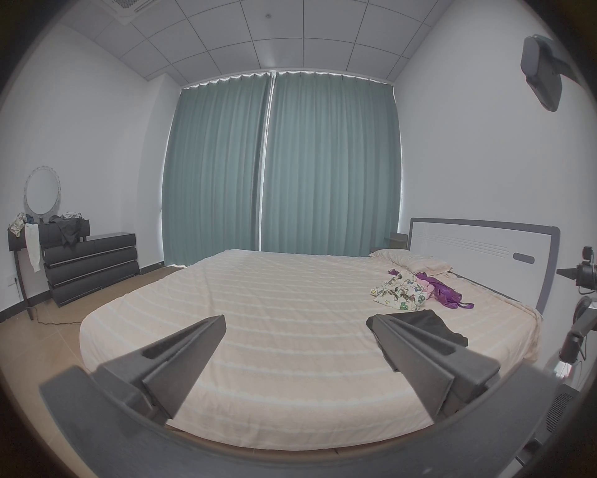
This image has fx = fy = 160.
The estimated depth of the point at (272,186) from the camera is 188.6 cm.
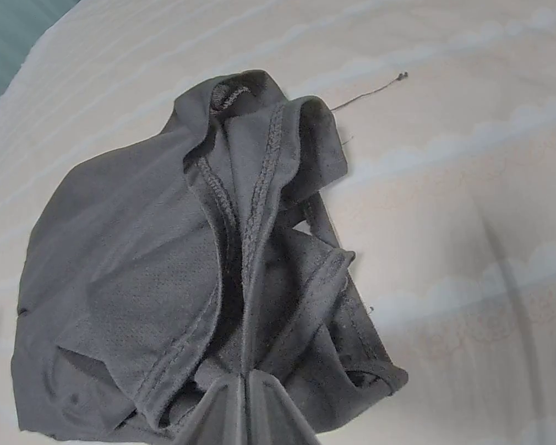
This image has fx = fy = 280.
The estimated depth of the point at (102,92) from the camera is 32.2 cm.
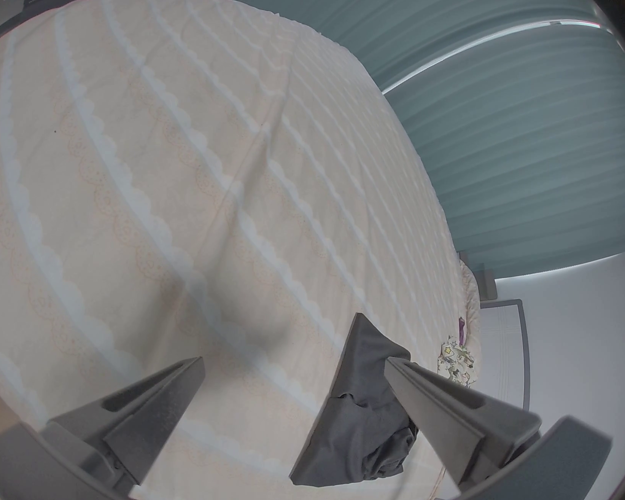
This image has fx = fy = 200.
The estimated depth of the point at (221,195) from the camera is 15.8 cm.
